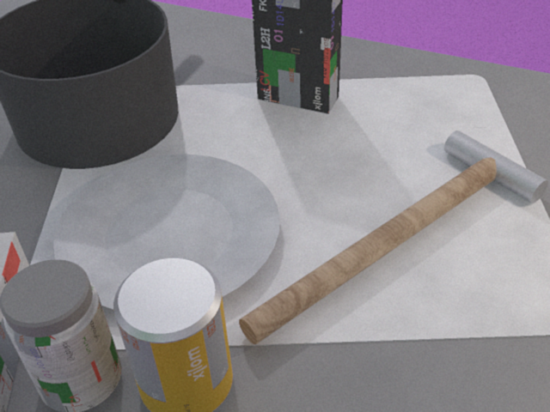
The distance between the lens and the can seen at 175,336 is 43.0 cm.
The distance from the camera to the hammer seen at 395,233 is 60.9 cm.
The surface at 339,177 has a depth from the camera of 70.4 cm.
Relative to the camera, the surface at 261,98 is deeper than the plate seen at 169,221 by 15.4 cm.
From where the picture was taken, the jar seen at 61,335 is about 44.9 cm away.
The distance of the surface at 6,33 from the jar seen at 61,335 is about 45.1 cm.
